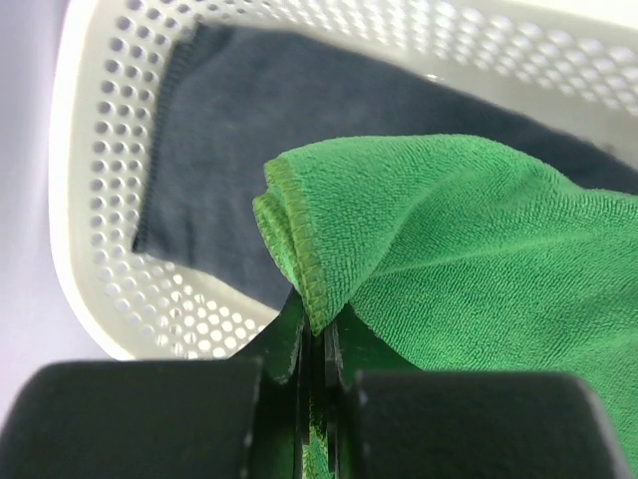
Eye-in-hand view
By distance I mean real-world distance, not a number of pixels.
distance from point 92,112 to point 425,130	184 mm
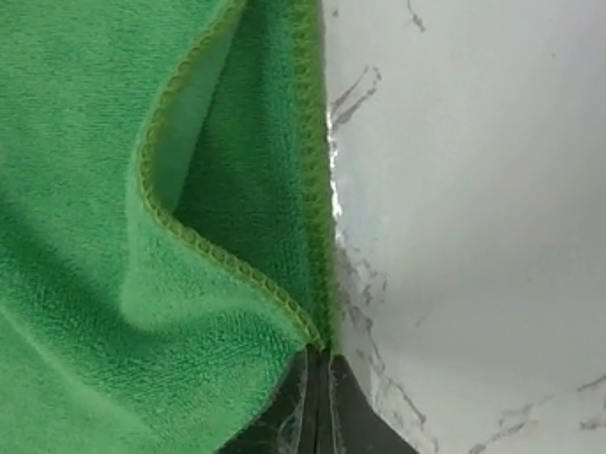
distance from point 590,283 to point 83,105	120 mm
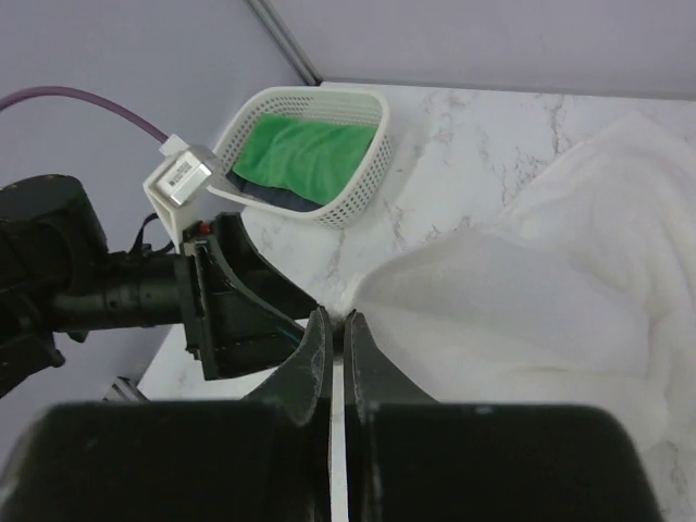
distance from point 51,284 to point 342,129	542 mm
